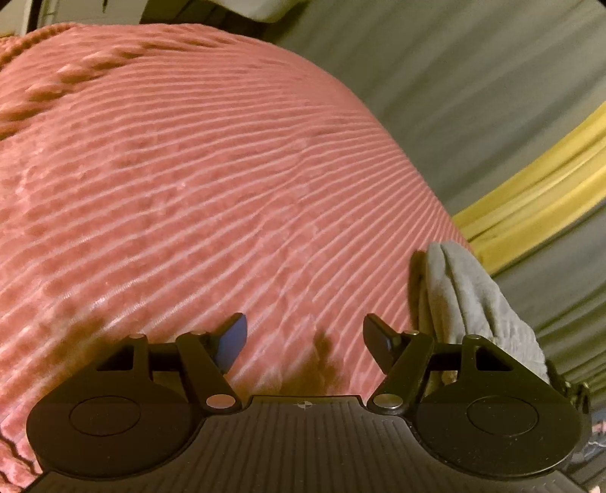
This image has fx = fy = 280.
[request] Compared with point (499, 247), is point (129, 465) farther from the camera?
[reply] nope
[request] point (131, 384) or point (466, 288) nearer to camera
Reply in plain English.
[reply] That would be point (131, 384).
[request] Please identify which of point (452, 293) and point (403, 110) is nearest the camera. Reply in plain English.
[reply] Point (452, 293), it seems.
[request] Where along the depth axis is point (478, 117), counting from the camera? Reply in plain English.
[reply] I'd estimate 753 mm.
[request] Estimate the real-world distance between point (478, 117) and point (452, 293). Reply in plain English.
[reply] 858 mm
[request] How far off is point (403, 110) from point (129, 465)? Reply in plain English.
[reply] Best guess: 1079 mm.
